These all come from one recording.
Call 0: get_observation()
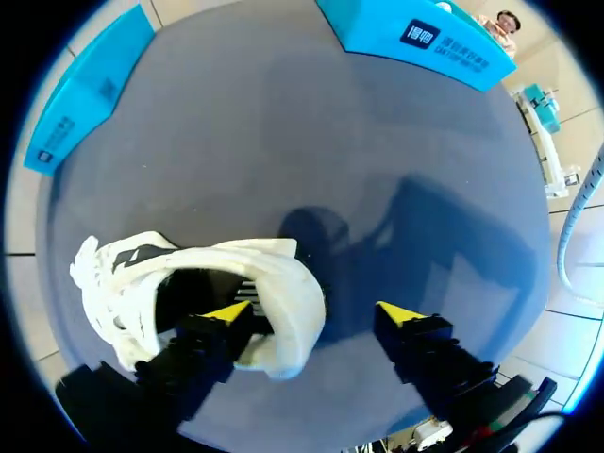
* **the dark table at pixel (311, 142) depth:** 19.1 cm
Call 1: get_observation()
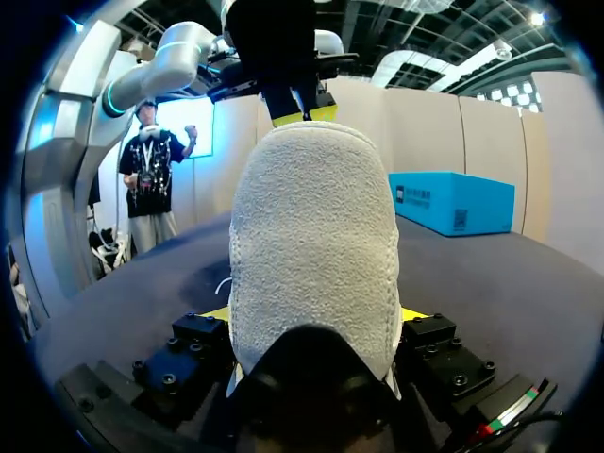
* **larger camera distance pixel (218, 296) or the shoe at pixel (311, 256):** pixel (218, 296)
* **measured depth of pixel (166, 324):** 12.7 cm
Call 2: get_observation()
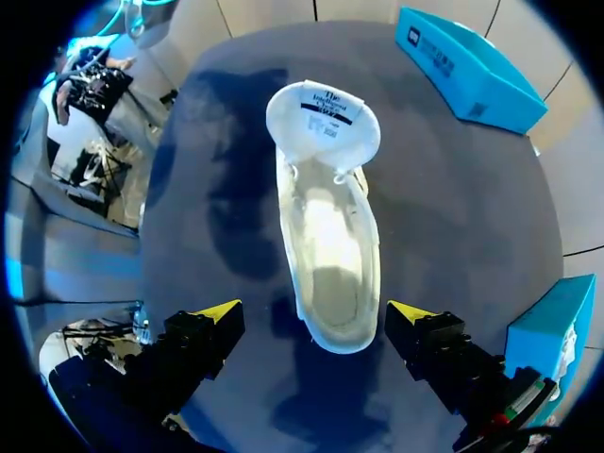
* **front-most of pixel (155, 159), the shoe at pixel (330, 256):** the shoe at pixel (330, 256)
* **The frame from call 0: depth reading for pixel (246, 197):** 18.1 cm
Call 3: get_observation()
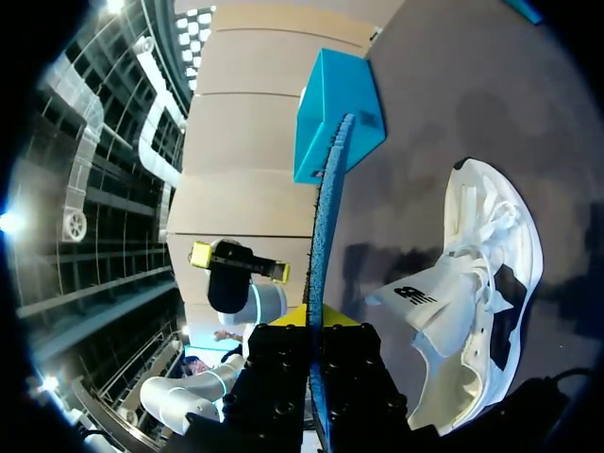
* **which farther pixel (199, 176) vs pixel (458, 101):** pixel (199, 176)
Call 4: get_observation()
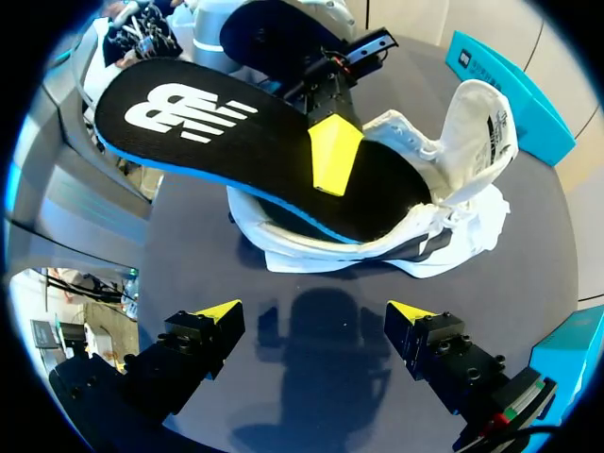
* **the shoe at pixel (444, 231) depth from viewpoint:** 13.3 cm
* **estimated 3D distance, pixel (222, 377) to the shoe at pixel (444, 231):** 27.4 cm
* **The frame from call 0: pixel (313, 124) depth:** 19.2 cm
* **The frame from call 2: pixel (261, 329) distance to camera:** 23.0 cm
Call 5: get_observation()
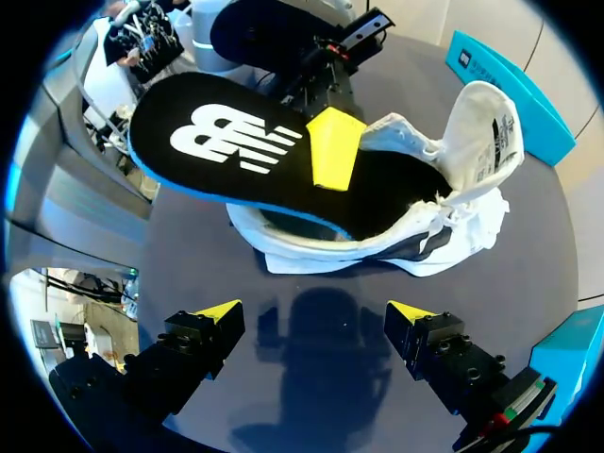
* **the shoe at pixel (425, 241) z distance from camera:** 13.1 cm
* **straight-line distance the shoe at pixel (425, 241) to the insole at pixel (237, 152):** 13.4 cm
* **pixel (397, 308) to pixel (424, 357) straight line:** 3.8 cm
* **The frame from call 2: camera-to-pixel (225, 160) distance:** 28.3 cm
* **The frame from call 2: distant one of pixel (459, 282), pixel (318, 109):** pixel (459, 282)
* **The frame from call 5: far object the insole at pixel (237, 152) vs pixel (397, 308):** pixel (397, 308)
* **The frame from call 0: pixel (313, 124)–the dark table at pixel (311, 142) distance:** 2.3 cm
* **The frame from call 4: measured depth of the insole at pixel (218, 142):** 6.4 cm
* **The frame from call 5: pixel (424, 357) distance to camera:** 6.0 cm
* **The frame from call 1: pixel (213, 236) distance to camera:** 40.6 cm
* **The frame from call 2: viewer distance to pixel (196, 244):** 25.9 cm
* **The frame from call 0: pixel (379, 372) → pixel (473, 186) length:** 28.7 cm
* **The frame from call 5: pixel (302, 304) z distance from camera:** 19.1 cm
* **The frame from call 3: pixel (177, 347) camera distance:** 482.0 cm
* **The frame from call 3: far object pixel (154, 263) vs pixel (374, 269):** pixel (154, 263)
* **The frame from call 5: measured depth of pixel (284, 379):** 16.7 cm
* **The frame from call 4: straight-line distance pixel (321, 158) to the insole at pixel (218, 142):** 5.0 cm
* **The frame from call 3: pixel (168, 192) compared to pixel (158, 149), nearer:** pixel (158, 149)
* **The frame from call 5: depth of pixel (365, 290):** 19.0 cm
